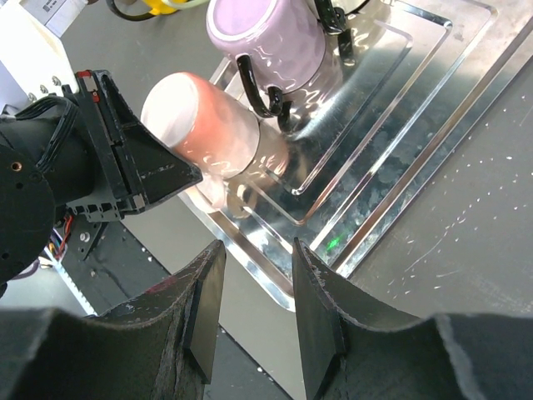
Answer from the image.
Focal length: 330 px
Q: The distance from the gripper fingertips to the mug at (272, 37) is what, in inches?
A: 7.7 in.
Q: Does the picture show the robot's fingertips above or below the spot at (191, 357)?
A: Above.
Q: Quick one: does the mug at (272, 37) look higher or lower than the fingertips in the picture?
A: Higher.
